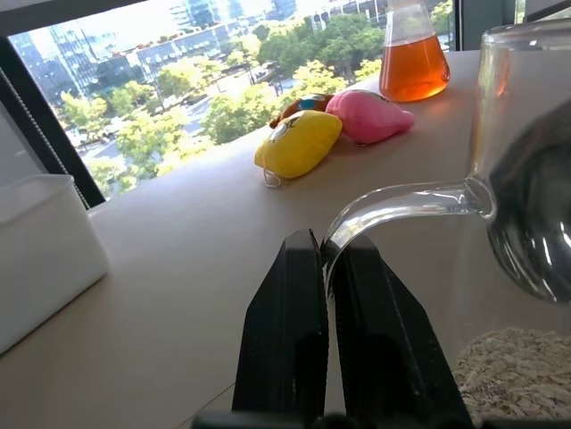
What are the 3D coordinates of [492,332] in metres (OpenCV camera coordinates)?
(0.080, 0.045, 0.135)

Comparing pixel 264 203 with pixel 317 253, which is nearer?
pixel 317 253

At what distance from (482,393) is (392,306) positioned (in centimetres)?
8.7

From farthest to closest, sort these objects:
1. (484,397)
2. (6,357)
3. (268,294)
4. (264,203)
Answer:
(264,203) → (6,357) → (484,397) → (268,294)

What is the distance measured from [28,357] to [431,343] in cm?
30.7

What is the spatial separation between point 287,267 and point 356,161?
13.56 inches

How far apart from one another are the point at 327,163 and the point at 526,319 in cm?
30.4

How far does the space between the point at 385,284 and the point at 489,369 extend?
0.089 metres

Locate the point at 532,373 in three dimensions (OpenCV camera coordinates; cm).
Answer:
(8.6, 5.5, 12.2)

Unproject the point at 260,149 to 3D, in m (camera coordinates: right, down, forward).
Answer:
(-0.030, -0.075, 0.402)

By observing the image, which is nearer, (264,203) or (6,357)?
(6,357)

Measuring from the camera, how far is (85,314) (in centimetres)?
28.9

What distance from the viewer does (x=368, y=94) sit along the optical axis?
1.319ft

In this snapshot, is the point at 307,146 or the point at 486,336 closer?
the point at 486,336

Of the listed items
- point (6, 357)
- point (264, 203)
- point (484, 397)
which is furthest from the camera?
point (264, 203)

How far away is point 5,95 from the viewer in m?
0.581

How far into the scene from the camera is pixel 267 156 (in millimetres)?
389

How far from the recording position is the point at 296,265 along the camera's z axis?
7.6 centimetres

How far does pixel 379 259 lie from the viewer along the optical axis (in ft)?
0.257

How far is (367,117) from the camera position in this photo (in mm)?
395

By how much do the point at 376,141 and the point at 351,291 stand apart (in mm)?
370

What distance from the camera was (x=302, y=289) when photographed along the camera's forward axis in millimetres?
70

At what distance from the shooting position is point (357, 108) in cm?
39.7
